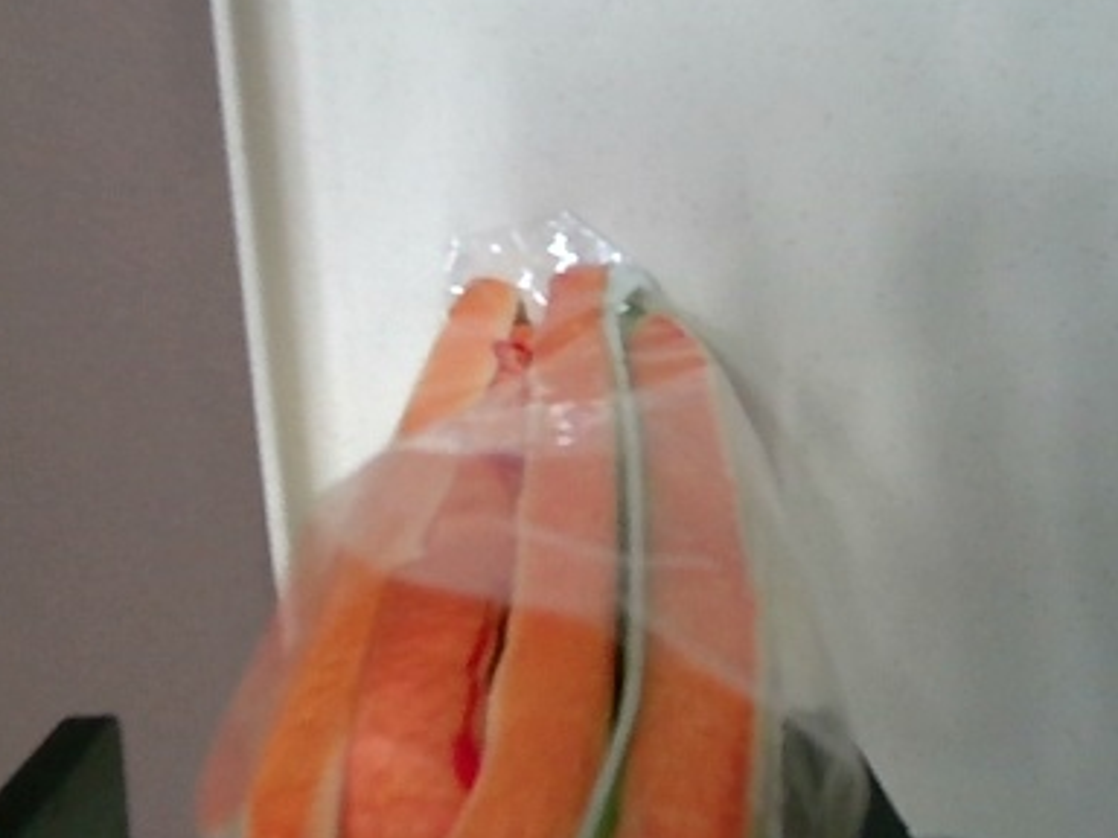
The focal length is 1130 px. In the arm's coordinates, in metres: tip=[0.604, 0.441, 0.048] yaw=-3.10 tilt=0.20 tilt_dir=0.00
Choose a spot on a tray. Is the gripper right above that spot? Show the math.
Tray: pixel (985, 103)
Where the gripper would land: (464, 724)
Error right in the image ≈ 0.075 m
Error up in the image ≈ 0.086 m
Image right, in the arm's axes = (cos(yaw), sin(yaw)) = (cos(-3.10), sin(-3.10)) = (-0.999, -0.042)
Image up, in the arm's axes = (-sin(yaw), cos(yaw)) = (0.042, -0.999)
Move = error right × image right + error up × image up = 0.075 × (-0.999, -0.042) + 0.086 × (0.042, -0.999) = (-0.071, -0.089) m
Target = tip + move = (0.604, 0.441) + (-0.071, -0.089) = (0.533, 0.352) m
Length of the move = √((-0.071)² + (-0.089)²) = 0.114 m
Lined up (within 0.02 m)? 0.114 ≥ 0.02, so no
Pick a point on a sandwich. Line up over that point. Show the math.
Sandwich: pixel (516, 714)
Where the gripper would land: (464, 724)
Error right in the image ≈ 0.015 m
Error up in the image ≈ 0.018 m
Image right, in the arm's axes = (cos(yaw), sin(yaw)) = (cos(-3.10), sin(-3.10)) = (-0.999, -0.042)
Image up, in the arm's axes = (-sin(yaw), cos(yaw)) = (0.042, -0.999)
Move = error right × image right + error up × image up = 0.015 × (-0.999, -0.042) + 0.018 × (0.042, -0.999) = (-0.014, -0.019) m
Target = tip + move = (0.604, 0.441) + (-0.014, -0.019) = (0.590, 0.422) m
Length of the move = √((-0.014)² + (-0.019)²) = 0.024 m
Lined up before the move (within 0.02 m)? 0.024 ≥ 0.02, so no
